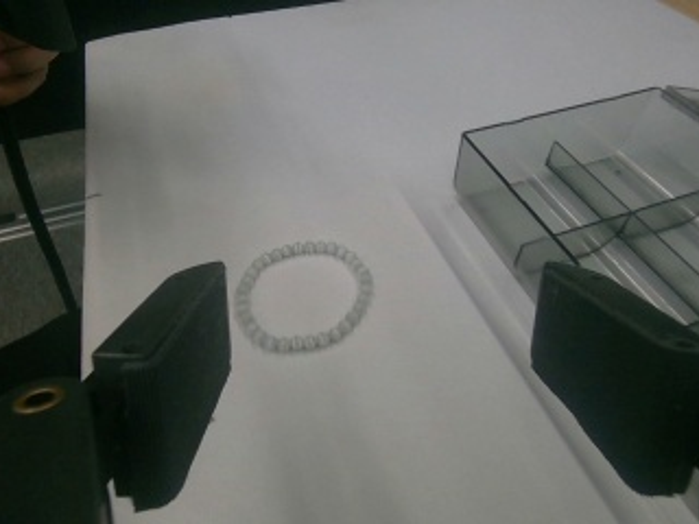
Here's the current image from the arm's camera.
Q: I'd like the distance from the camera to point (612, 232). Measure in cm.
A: 23.7 cm
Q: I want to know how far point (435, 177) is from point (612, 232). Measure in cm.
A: 9.9 cm
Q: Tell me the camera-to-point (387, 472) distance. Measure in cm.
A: 17.8 cm
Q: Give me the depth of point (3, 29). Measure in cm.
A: 16.8 cm
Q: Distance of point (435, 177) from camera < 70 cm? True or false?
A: true
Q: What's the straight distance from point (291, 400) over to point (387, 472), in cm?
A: 4.7 cm
